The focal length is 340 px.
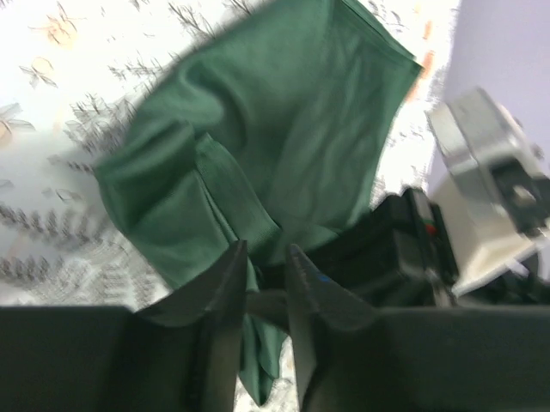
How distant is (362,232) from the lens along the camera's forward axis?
0.179 meters

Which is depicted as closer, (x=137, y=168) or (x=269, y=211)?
(x=137, y=168)

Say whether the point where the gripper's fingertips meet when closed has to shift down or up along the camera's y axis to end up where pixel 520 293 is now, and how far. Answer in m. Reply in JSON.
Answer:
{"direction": "down", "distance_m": 0.027}

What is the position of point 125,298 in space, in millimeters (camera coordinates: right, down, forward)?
(-73, 46, 171)

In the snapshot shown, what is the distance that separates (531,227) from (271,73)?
0.143 metres

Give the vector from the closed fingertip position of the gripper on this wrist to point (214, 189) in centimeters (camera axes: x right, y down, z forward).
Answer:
(-2.6, -2.8, 2.0)

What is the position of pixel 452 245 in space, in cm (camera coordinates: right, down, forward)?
(8.6, 1.7, 15.6)

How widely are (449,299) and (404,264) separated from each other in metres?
0.026

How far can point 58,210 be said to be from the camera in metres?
0.135

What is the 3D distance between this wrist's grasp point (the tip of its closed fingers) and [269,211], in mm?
90

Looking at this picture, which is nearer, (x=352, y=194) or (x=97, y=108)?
(x=97, y=108)

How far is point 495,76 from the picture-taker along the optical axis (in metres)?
0.427

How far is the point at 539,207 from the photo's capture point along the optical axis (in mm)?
117

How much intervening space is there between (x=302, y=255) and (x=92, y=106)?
0.330 ft

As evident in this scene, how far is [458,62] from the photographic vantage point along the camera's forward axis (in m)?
0.446

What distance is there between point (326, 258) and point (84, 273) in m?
0.122

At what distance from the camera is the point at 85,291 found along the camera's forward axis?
0.154 m

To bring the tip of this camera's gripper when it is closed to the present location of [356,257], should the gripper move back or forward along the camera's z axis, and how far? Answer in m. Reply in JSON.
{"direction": "forward", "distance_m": 0.029}

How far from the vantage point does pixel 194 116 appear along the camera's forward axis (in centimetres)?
16.0

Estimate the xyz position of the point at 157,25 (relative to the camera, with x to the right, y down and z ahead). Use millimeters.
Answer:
(-47, -78, 141)

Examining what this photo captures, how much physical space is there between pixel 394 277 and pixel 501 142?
2.57 inches

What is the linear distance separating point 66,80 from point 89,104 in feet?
0.037

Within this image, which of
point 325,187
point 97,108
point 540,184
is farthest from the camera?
point 325,187

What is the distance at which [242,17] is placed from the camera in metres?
0.171

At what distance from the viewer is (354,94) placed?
275 millimetres

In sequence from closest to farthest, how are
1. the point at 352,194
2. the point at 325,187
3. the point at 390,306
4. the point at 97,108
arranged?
the point at 97,108
the point at 390,306
the point at 325,187
the point at 352,194

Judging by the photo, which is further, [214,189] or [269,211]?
[269,211]
